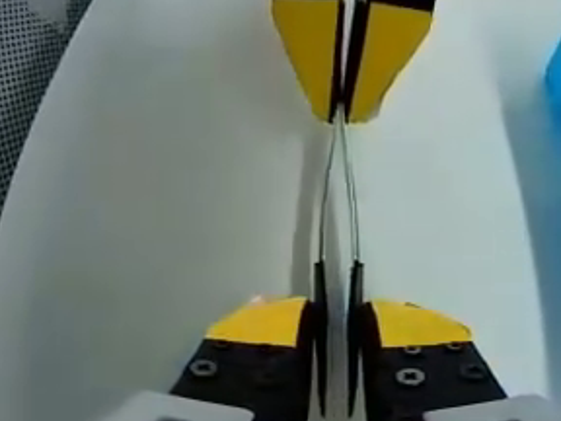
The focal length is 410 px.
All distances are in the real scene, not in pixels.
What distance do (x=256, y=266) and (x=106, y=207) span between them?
0.210ft

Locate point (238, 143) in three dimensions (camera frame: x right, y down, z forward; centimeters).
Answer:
(-1.7, -2.6, 15.9)

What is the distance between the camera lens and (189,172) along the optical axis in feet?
0.512

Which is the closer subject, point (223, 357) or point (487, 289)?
point (223, 357)

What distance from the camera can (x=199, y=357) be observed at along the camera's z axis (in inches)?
3.31

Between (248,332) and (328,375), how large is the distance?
0.146 ft

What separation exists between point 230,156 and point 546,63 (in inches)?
6.14

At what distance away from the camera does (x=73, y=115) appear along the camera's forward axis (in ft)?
0.565

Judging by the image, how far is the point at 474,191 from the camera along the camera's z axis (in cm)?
14.2

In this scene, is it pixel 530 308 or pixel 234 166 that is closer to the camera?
pixel 530 308

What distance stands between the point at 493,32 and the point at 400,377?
0.575ft

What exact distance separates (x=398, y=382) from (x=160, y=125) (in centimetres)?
13.5

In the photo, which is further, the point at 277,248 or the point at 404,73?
the point at 404,73

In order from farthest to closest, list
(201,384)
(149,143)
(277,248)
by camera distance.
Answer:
(149,143) > (277,248) > (201,384)

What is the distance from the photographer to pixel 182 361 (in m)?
0.129

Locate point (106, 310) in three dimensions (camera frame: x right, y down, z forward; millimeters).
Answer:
(-63, 38, 137)

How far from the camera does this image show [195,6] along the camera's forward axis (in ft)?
0.638

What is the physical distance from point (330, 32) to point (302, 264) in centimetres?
7.6

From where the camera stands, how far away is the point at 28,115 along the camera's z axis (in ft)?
0.659

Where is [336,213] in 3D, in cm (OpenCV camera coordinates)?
(1.9, 0.1, 14.4)

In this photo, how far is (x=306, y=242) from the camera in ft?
0.464

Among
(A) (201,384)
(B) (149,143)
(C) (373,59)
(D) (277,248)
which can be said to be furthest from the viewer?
(B) (149,143)

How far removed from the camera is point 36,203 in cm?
15.6
